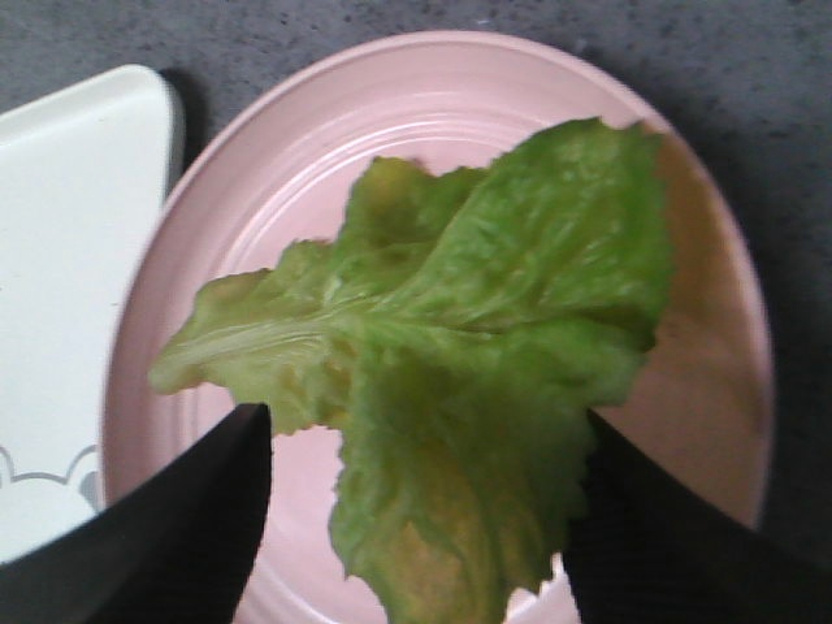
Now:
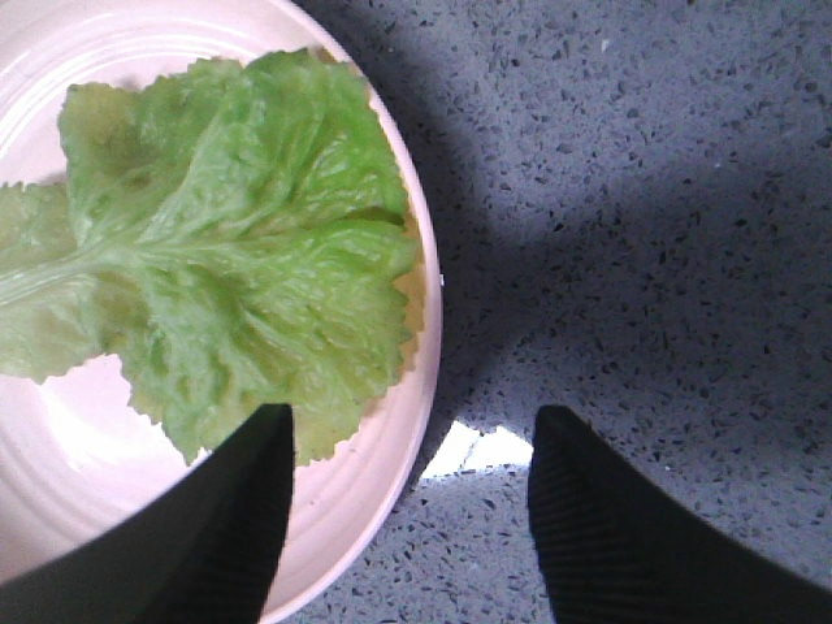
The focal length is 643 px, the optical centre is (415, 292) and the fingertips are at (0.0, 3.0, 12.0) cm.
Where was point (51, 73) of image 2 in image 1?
[357, 140]
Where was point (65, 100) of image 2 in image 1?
[365, 169]
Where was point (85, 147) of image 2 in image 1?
[363, 214]
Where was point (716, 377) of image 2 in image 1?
out of view
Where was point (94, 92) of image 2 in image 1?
[393, 167]
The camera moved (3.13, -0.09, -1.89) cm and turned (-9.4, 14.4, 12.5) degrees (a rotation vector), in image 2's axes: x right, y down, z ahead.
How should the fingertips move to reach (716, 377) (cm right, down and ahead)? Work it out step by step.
Same point in image 1: out of view, so can't triangulate
Depth by eye ≈ 17.0 cm
Right of the camera = (x - centre x) × depth / focal length = (716 - 415) × 17.0 / 643 = 8.0 cm
Down from the camera = (y - centre y) × depth / focal length = (377 - 292) × 17.0 / 643 = 2.2 cm
From the fingertips = (right, down, depth) - fingertips = (8.0, 2.2, 17.0) - (0.0, 3.0, 12.0) = (8.0, -0.8, 5.0) cm
Between the fingers? no
